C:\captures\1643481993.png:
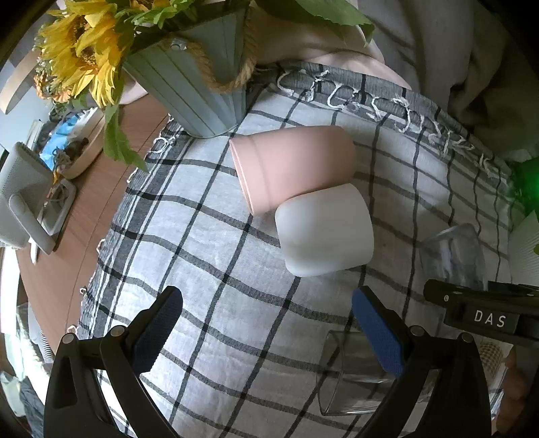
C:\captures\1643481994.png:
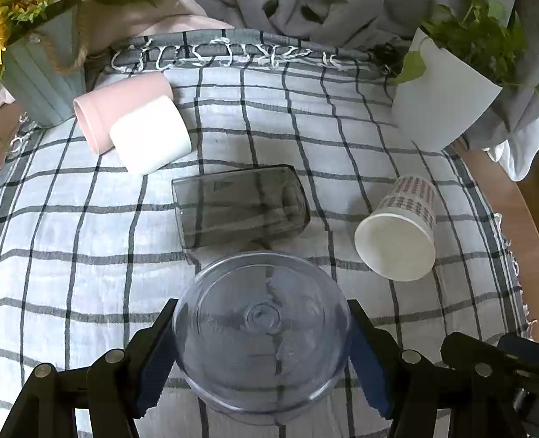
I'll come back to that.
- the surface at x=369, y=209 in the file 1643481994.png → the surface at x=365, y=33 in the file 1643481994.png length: 33.6 centimetres.
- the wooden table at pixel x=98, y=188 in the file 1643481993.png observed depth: 26.4 centimetres.
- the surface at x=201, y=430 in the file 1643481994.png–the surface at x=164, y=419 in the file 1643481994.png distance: 3.0 centimetres.
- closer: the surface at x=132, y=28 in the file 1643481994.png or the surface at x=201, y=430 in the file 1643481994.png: The surface at x=201, y=430 in the file 1643481994.png.
